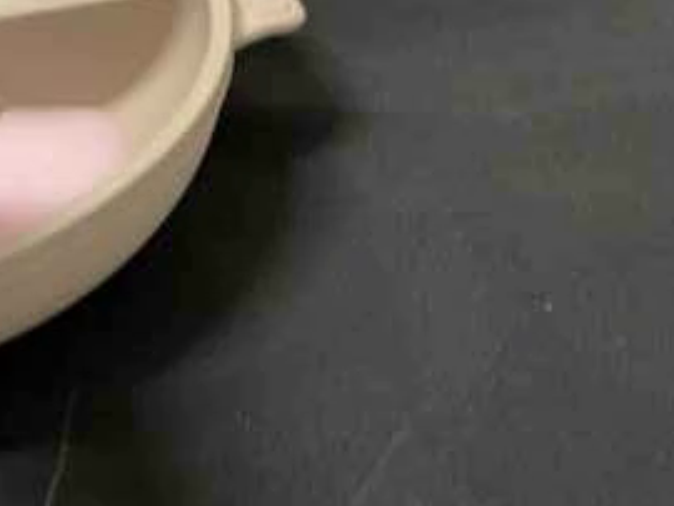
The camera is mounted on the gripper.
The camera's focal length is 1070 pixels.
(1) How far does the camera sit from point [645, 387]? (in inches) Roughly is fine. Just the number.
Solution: 9
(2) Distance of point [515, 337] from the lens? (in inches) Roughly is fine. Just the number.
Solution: 9
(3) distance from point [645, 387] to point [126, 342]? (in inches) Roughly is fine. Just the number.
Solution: 4
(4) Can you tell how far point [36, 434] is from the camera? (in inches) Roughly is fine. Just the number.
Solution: 9
